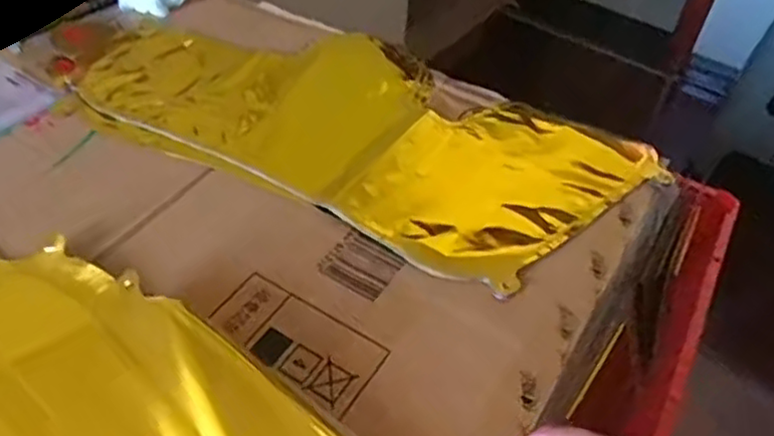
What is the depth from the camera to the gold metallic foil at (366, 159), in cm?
48.2
